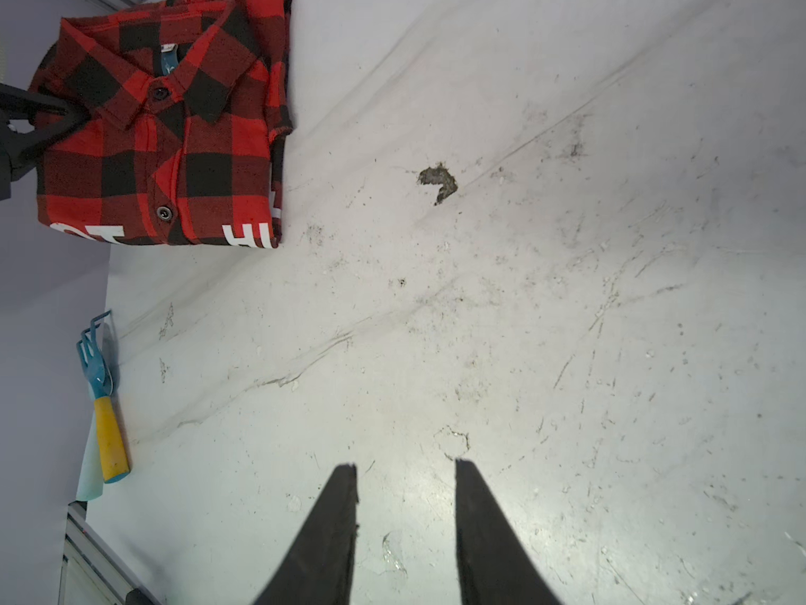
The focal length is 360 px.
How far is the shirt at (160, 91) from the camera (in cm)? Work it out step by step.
Real span ≈ 23.2 cm
Edges: (160, 2), (162, 243)
Apparent span = √((162 − 160)² + (243 − 2)²) = 241 px
Distance from the camera = focal length × real span ÷ apparent span = 360 × 23.2 ÷ 241 = 34.7 cm
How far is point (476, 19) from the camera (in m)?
0.248
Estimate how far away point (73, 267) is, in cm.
52.0
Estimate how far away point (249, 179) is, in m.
0.319
